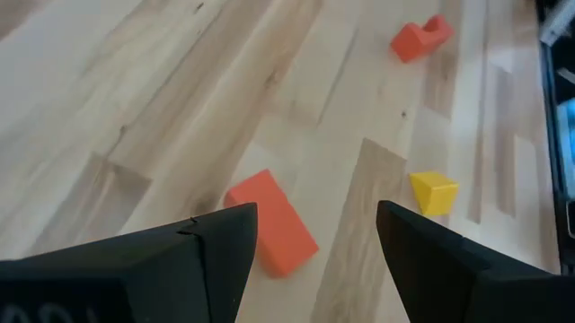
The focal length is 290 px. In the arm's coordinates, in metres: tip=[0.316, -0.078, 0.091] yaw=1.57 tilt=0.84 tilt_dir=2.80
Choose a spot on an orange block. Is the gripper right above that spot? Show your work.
Orange block: at (286, 242)
Going straight down, the gripper lands at: (267, 243)
Gap right in the image: about 0.011 m
Gap up in the image: about 0.001 m
Image right, in the arm's axes = (cos(yaw), sin(yaw)) = (cos(1.57), sin(1.57)) = (0.001, 1.000)
Image up, in the arm's axes = (-sin(yaw), cos(yaw)) = (-1.000, 0.001)
Move = gap right * image right + gap up * image up = 0.011 * (0.001, 1.000) + 0.001 * (-1.000, 0.001) = (-0.001, 0.011) m
Target = tip + move = (0.316, -0.078) + (-0.001, 0.011) = (0.315, -0.067) m
Distance to move = sqrt((-0.001)^2 + 0.011^2) = 0.011 m
Lined up (within 0.02 m)? 0.011 < 0.02, so yes
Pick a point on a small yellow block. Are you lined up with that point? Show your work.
Small yellow block: at (436, 188)
Going straight down, the gripper lands at: (267, 243)
Gap right in the image: about 0.149 m
Gap up in the image: about 0.055 m
Image right, in the arm's axes = (cos(yaw), sin(yaw)) = (cos(1.57), sin(1.57)) = (0.001, 1.000)
Image up, in the arm's axes = (-sin(yaw), cos(yaw)) = (-1.000, 0.001)
Move = gap right * image right + gap up * image up = 0.149 * (0.001, 1.000) + 0.055 * (-1.000, 0.001) = (-0.055, 0.149) m
Target = tip + move = (0.316, -0.078) + (-0.055, 0.149) = (0.261, 0.071) m
Distance to move = sqrt((-0.055)^2 + 0.149^2) = 0.159 m
Lined up (within 0.02 m)? 0.159 >= 0.02, so no
